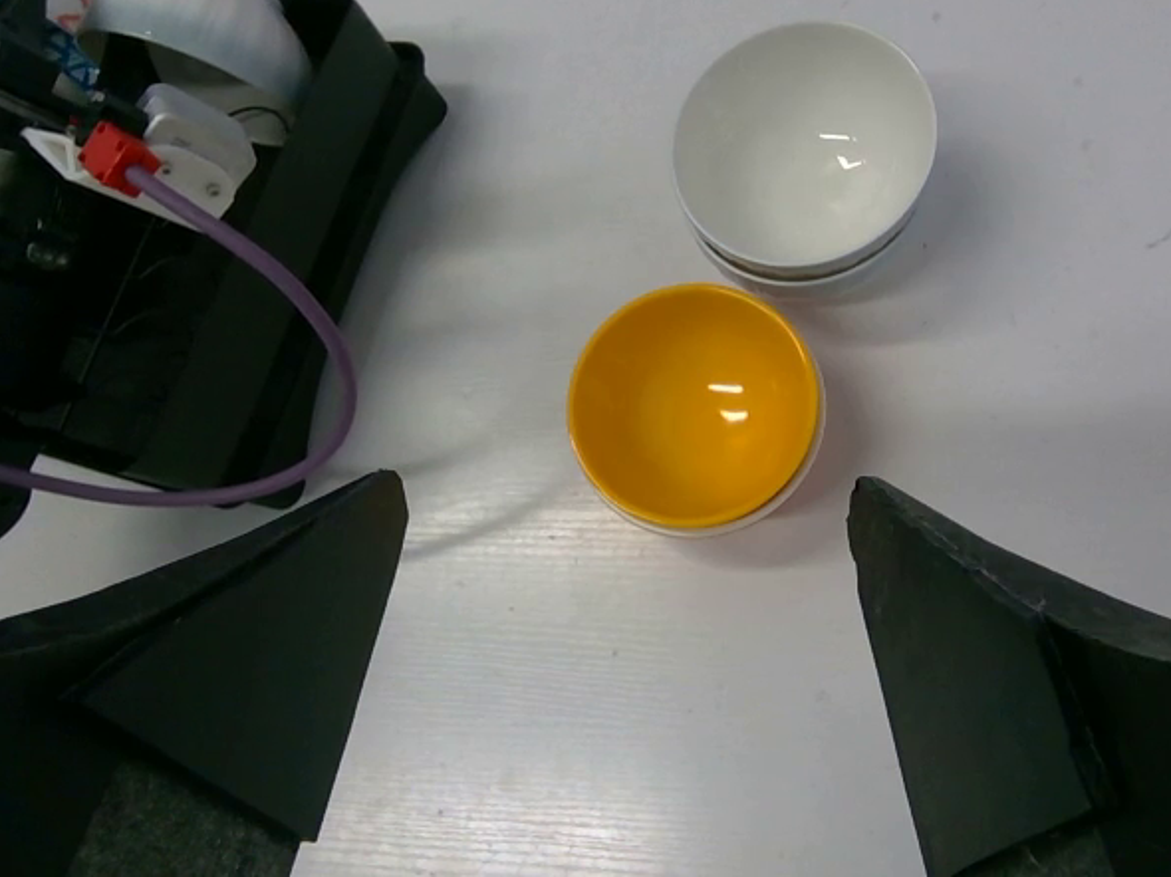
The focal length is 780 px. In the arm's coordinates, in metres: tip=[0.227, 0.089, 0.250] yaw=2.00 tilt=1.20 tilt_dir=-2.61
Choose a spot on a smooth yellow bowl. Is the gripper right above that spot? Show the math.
Smooth yellow bowl: pixel (693, 401)
Where the gripper would land: (766, 586)
Gap right in the image ≈ -0.029 m
Gap up in the image ≈ 0.086 m
Image right, in the arm's axes = (cos(yaw), sin(yaw)) = (cos(2.00), sin(2.00)) = (-0.416, 0.909)
Image up, in the arm's axes = (-sin(yaw), cos(yaw)) = (-0.909, -0.416)
Move = gap right × image right + gap up × image up = -0.029 × (-0.416, 0.909) + 0.086 × (-0.909, -0.416) = (-0.066, -0.062) m
New position = tip + move = (0.227, 0.089) + (-0.066, -0.062) = (0.161, 0.027) m
Distance to move = √((-0.066)² + (-0.062)²) = 0.091 m
Lined up (within 0.02 m)? 0.091 ≥ 0.02, so no
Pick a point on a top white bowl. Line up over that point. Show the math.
Top white bowl: pixel (806, 131)
Where the gripper would land: (766, 586)
Gap right in the image ≈ 0.035 m
Gap up in the image ≈ 0.201 m
Image right, in the arm's axes = (cos(yaw), sin(yaw)) = (cos(2.00), sin(2.00)) = (-0.416, 0.909)
Image up, in the arm's axes = (-sin(yaw), cos(yaw)) = (-0.909, -0.416)
Move = gap right × image right + gap up × image up = 0.035 × (-0.416, 0.909) + 0.201 × (-0.909, -0.416) = (-0.197, -0.052) m
New position = tip + move = (0.227, 0.089) + (-0.197, -0.052) = (0.030, 0.037) m
Distance to move = √((-0.197)² + (-0.052)²) = 0.204 m
Lined up already (within 0.02 m)? 0.204 ≥ 0.02, so no
